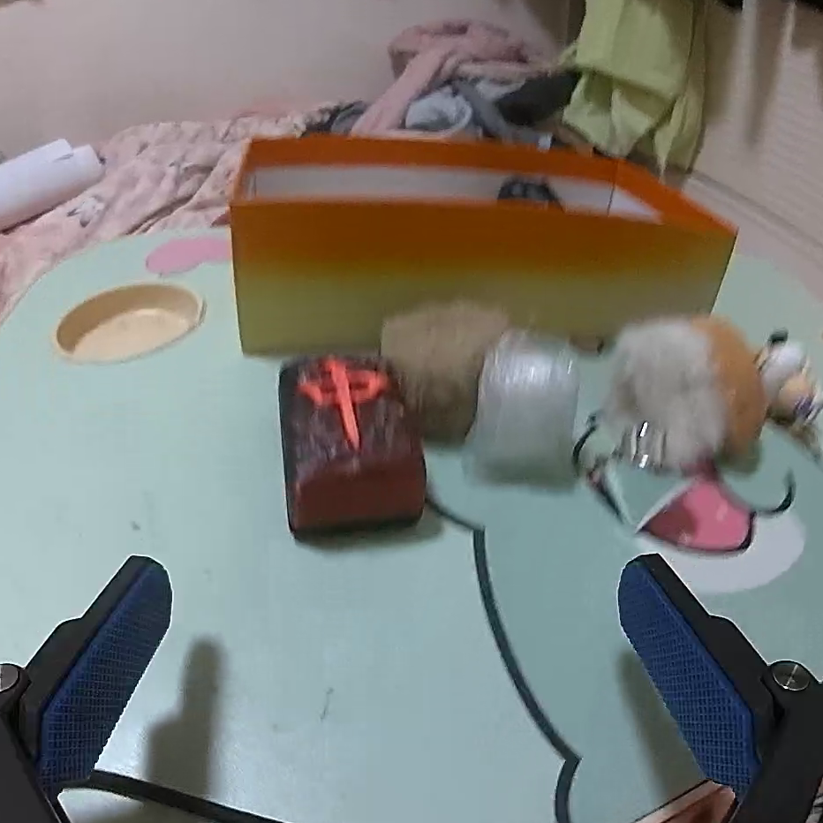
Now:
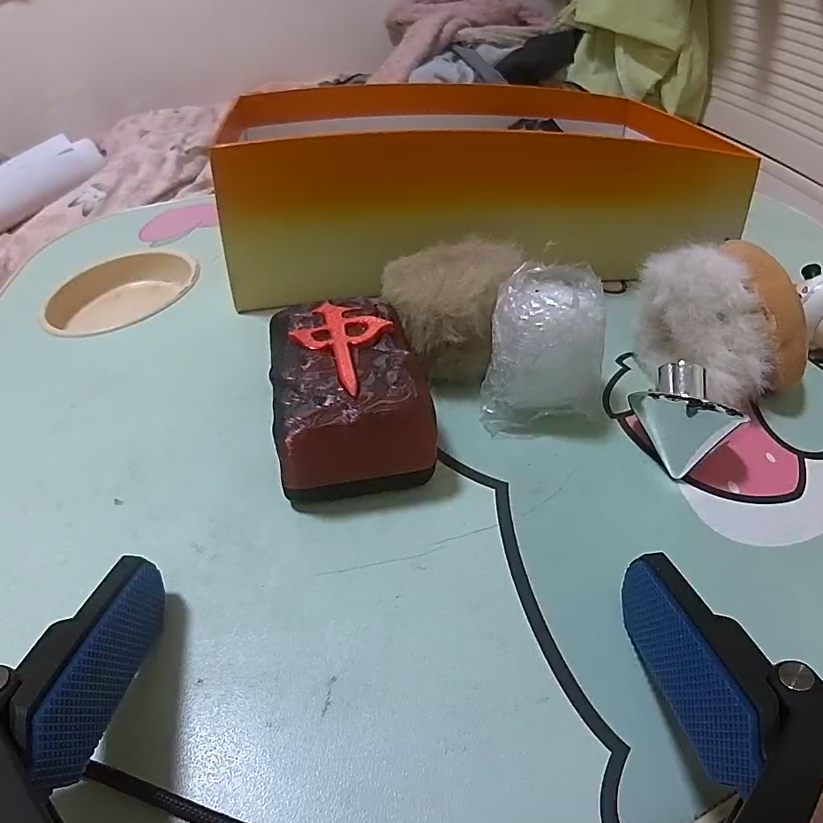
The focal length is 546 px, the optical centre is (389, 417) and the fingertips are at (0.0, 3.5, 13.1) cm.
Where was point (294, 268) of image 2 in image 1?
[300, 319]
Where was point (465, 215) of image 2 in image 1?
[458, 276]
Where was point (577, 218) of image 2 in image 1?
[561, 283]
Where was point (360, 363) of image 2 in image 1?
[362, 418]
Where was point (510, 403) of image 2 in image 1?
[490, 458]
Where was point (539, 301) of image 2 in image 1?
[521, 370]
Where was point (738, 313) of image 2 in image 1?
[699, 385]
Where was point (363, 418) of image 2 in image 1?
[364, 467]
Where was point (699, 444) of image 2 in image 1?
[657, 499]
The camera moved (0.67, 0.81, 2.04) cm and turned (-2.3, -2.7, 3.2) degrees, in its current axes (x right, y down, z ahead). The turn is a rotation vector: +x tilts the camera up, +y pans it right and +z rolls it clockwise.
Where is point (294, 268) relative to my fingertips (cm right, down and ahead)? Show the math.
Match in image 1: (300, 319)
Lens distortion: too large to triangulate
Estimated depth ≈ 20.9 cm
Right of the camera ≈ -3.8 cm
Down from the camera ≈ -5.9 cm
Offset = (right, down, depth) − fingertips = (-3.8, -5.9, 20.9) − (0.0, 3.5, 13.1) = (-3.8, -9.4, 7.8) cm
Would closing now pinch that exact spot? no
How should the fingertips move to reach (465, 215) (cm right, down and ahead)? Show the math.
Match in image 1: (458, 276)
Lens distortion: too large to triangulate
Estimated depth ≈ 20.0 cm
Right of the camera ≈ 3.0 cm
Down from the camera ≈ -7.8 cm
Offset = (right, down, depth) − fingertips = (3.0, -7.8, 20.0) − (0.0, 3.5, 13.1) = (3.0, -11.3, 6.9) cm
Would closing now pinch that exact spot? no
